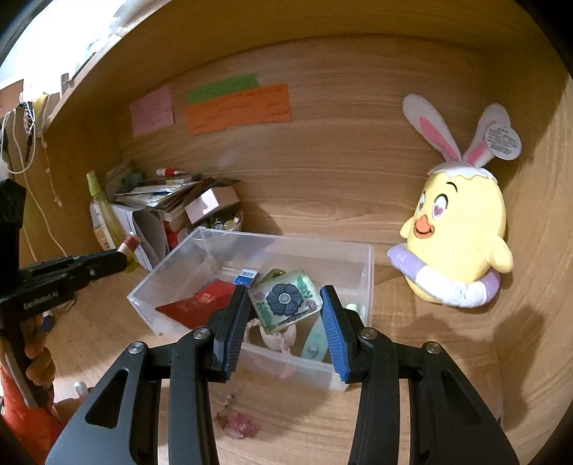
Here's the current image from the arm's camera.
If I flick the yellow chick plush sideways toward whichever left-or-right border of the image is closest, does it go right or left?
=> right
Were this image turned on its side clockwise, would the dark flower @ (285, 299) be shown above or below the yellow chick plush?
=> above
